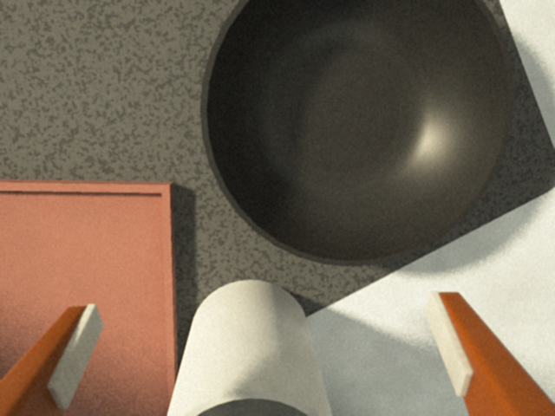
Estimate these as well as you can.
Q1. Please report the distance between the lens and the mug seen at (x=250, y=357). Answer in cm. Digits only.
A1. 17.9

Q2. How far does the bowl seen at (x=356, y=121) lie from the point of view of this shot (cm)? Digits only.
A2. 24.1

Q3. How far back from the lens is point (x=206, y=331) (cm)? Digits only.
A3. 21.4

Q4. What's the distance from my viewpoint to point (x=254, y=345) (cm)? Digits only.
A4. 18.9

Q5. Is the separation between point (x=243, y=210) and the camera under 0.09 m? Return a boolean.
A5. false

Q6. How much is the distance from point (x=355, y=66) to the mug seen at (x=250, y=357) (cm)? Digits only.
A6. 15.9

